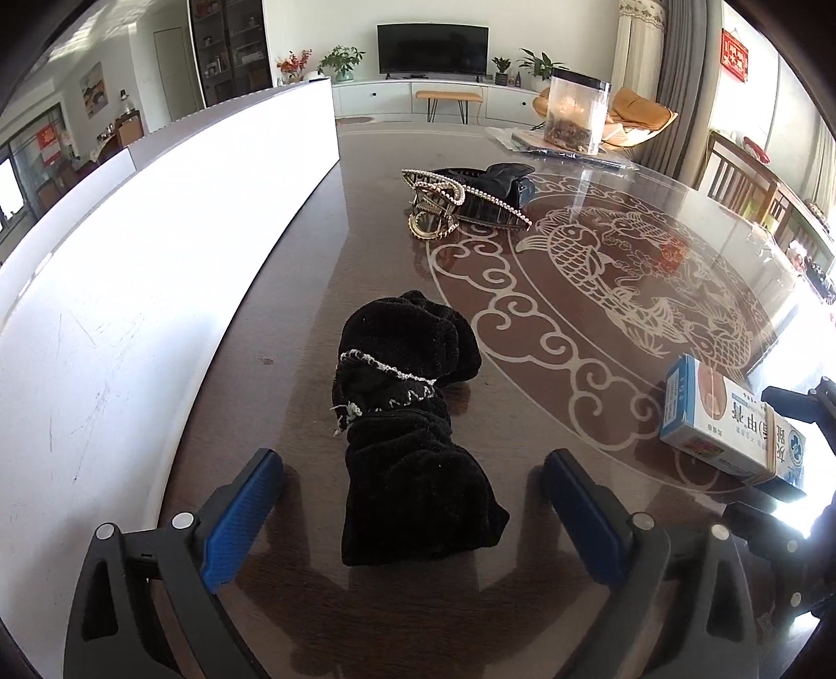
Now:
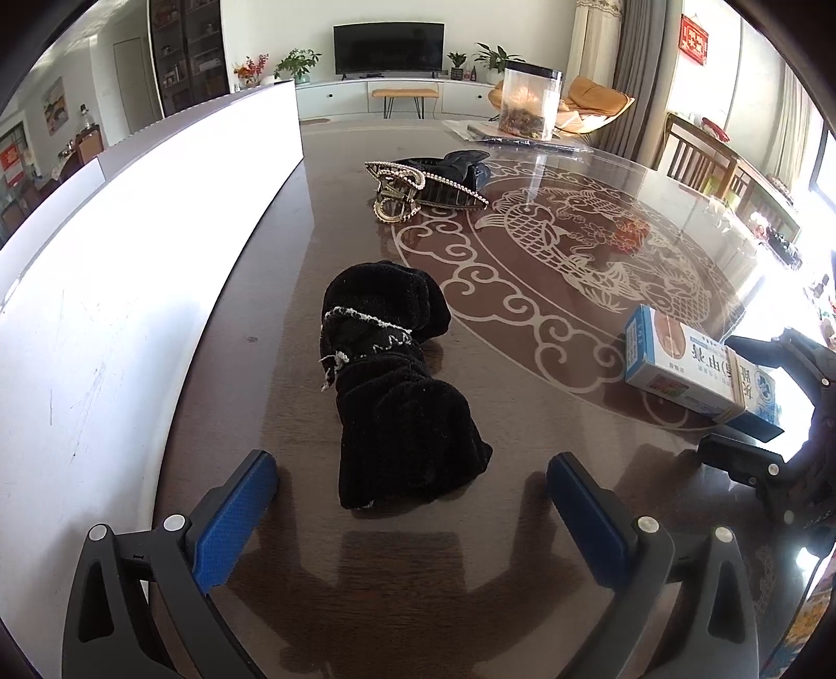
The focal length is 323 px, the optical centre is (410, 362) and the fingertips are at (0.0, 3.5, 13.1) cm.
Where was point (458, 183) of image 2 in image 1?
[500, 199]
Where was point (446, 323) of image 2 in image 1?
[476, 367]
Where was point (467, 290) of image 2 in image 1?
[502, 324]
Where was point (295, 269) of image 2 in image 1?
[322, 283]
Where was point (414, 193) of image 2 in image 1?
[452, 208]
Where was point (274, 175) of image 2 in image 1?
[306, 177]
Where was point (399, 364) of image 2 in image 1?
[416, 425]
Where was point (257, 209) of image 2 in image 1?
[287, 213]
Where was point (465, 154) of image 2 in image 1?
[508, 168]
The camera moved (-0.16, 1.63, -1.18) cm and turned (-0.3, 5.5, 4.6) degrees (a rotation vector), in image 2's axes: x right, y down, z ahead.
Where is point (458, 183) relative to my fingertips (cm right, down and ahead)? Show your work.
Match in image 1: (500, 199)
Lens distortion: too large to triangulate
Depth ≈ 21.0 cm
Right of the camera ≈ 3.5 cm
Down from the camera ≈ -13.2 cm
Offset = (right, down, depth) - fingertips = (3.5, -13.2, 21.0) - (0.0, 3.5, 13.1) = (3.5, -16.7, 7.9) cm
Between the fingers? no
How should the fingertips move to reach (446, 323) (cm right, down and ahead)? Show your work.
Match in image 1: (476, 367)
Lens distortion: small
With the camera's turn undone = (476, 367) rotated by (0.3, -5.5, -4.6) degrees = (444, 361)
Parallax in y = 361 - 323 = 38 px
Pixels from centre = 361 - 362 = -1 px
Depth = (focal length · move down - pixels from centre · move ahead) / parallax = (323 · 1.63 - (-1) · (-1.18)) / 38 = (526.49 - 1.18) / 38 = 525.31 / 38 = 13.8 cm
Right of the camera = (x - centre x) · depth / focal length = (446 - 410) · 13.8 / 323 = 1.5 cm
Down from the camera = (y - centre y) · depth / focal length = (323 - 362) · 13.8 / 323 = -1.7 cm
Offset = (right, down, depth) - fingertips = (1.5, -1.7, 13.8) - (0.0, 3.5, 13.1) = (1.5, -5.2, 0.7) cm
Between the fingers? no
